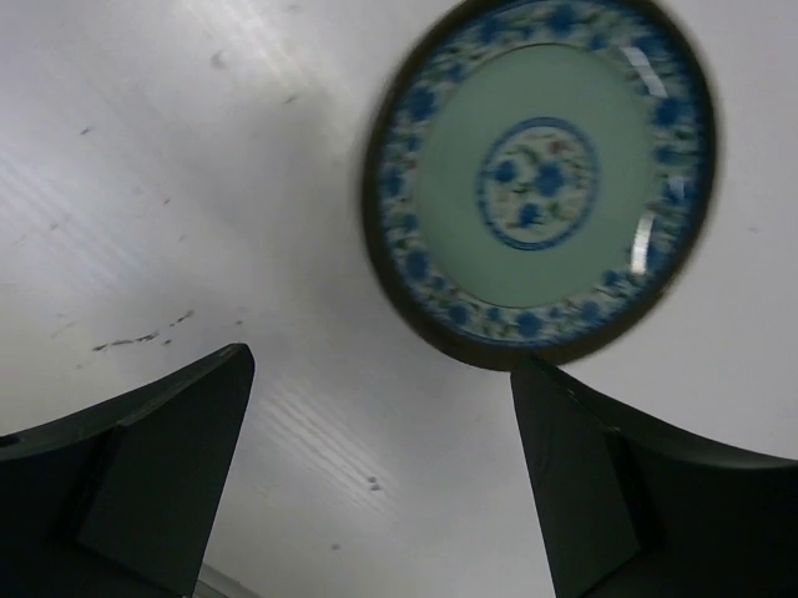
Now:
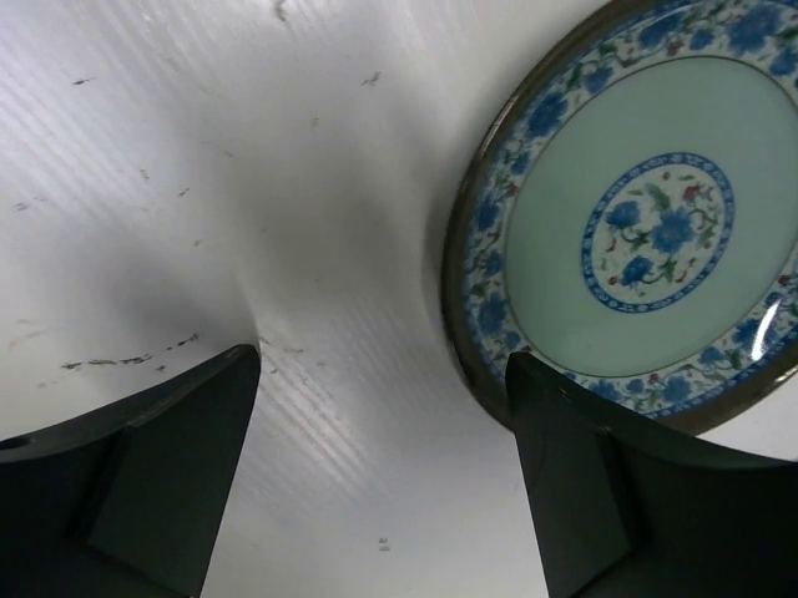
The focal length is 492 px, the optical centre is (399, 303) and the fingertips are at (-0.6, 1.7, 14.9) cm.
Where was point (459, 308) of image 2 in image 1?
[385, 258]
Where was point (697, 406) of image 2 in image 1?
[611, 322]
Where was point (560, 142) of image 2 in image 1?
[441, 122]
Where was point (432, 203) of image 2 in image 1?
[348, 182]
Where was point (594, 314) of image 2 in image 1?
[502, 255]
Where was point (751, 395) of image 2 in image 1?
[649, 306]
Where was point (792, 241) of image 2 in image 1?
[651, 173]
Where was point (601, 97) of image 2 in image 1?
[464, 85]
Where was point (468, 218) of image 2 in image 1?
[376, 189]
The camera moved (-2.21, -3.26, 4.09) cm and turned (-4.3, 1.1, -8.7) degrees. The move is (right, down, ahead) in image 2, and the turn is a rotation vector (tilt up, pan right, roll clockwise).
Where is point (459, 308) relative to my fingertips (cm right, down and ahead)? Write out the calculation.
Match in image 1: (385, 258)
Lens distortion: small
With the camera's turn undone = (385, 258) rotated by (4.3, -1.1, 8.7) degrees = (385, 218)
Parallax in y = 218 - 308 = -90 px
Pixels from centre = 218 - 303 = -85 px
Depth = (focal length * move down - pixels from centre * move ahead) / parallax = (492 * (-3.26) - (-85) * 4.09) / (-90) = (-1603.92 - (-347.65)) / (-90) = -1256.27 / (-90) = 14.0 cm
Right of the camera = (x - centre x) * depth / focal length = (459 - 399) * 14.0 / 492 = 1.7 cm
Down from the camera = (y - centre y) * depth / focal length = (308 - 303) * 14.0 / 492 = 0.1 cm
Offset = (right, down, depth) - fingertips = (1.7, 0.1, 14.0) - (-0.6, 1.7, 14.9) = (2.3, -1.6, -0.9) cm
Would closing now pinch that exact spot? maybe
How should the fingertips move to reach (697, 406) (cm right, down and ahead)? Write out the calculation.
Match in image 1: (611, 322)
Lens distortion: small
With the camera's turn undone = (611, 322) rotated by (4.3, -1.1, 8.7) degrees = (597, 316)
Parallax in x = 597 - 697 = -100 px
Pixels from centre = 597 - 399 = 198 px
Depth = (focal length * move right - pixels from centre * move ahead) / parallax = (492 * (-2.21) - 198 * 4.09) / (-100) = (-1087.32 - 809.82) / (-100) = -1897.14 / (-100) = 19.0 cm
Right of the camera ≈ 11.7 cm
Down from the camera ≈ 4.0 cm
Offset = (right, down, depth) - fingertips = (11.7, 4.0, 19.0) - (-0.6, 1.7, 14.9) = (12.3, 2.3, 4.1) cm
Would closing now pinch that exact spot? no
